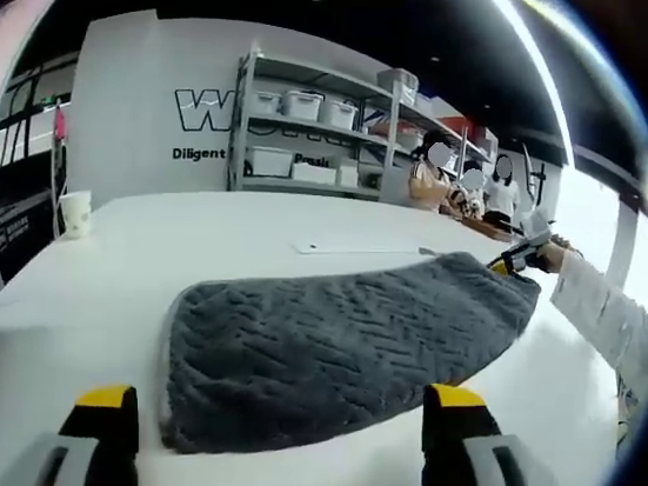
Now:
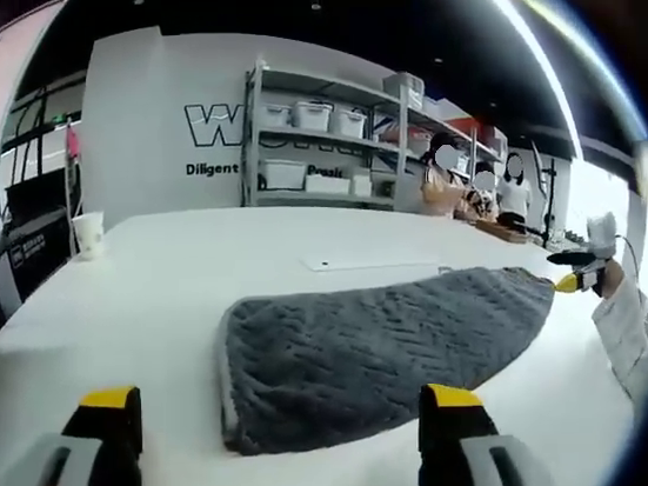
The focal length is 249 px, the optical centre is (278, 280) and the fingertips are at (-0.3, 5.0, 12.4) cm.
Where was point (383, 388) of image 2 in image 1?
[342, 387]
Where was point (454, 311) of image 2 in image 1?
[431, 304]
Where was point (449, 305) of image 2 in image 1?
[426, 297]
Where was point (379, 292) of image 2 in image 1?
[347, 280]
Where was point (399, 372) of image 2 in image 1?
[362, 369]
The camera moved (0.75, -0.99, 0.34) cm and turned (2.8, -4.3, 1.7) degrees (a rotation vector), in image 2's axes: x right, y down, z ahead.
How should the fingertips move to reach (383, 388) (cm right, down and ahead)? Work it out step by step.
Match in image 1: (342, 387)
Lens distortion: too large to triangulate
Depth by eye ≈ 14.8 cm
Right of the camera ≈ 7.2 cm
Down from the camera ≈ 7.4 cm
Offset = (right, down, depth) - fingertips = (7.2, 7.4, 14.8) - (-0.3, 5.0, 12.4) = (7.5, 2.4, 2.4) cm
Between the fingers? no
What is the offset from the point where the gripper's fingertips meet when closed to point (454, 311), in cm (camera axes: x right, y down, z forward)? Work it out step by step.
Match in image 1: (431, 304)
Lens distortion: too large to triangulate
Depth by eye ≈ 23.7 cm
Right of the camera ≈ 20.6 cm
Down from the camera ≈ 3.6 cm
Offset = (right, down, depth) - fingertips = (20.6, 3.6, 23.7) - (-0.3, 5.0, 12.4) = (20.9, -1.4, 11.3) cm
Between the fingers? no
